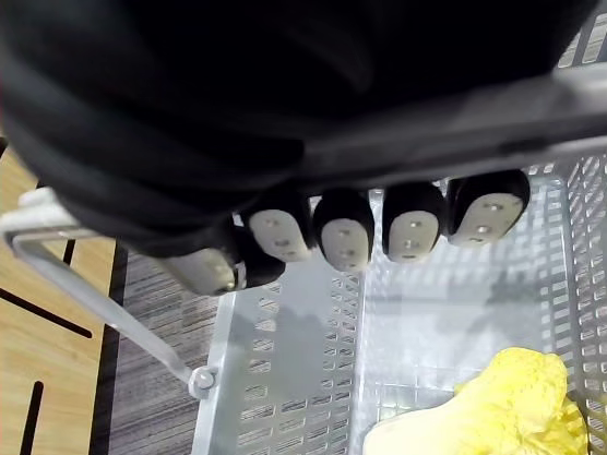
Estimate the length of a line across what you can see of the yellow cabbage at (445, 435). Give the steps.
True span ≈ 17.1 cm
Endpoints: (367, 435), (587, 435)
Span in the image = 587 − 367 = 220 px
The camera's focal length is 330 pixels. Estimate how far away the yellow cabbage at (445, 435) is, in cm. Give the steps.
Depth = focal length × true span ÷ span in the image = 330 × 17.1 ÷ 220 = 25.7 cm
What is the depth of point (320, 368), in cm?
27.2
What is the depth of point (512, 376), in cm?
28.0
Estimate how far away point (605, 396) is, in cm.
21.8
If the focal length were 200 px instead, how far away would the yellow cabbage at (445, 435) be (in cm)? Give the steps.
Depth = focal length × true span ÷ span in the image = 200 × 17.1 ÷ 220 = 15.5 cm
